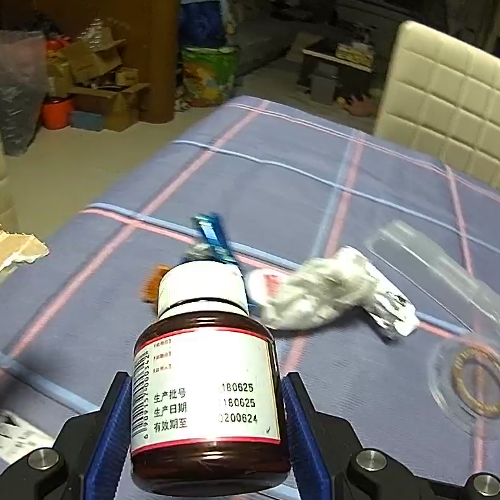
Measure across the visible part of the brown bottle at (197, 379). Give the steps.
Real size ≈ 3.9 cm
Edges: (133, 386), (277, 371)
Size in the image = sqrt((277 - 133)^2 + (386 - 371)^2) = 145 px
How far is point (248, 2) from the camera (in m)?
3.957
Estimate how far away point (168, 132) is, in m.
2.212
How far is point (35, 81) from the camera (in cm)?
187.7
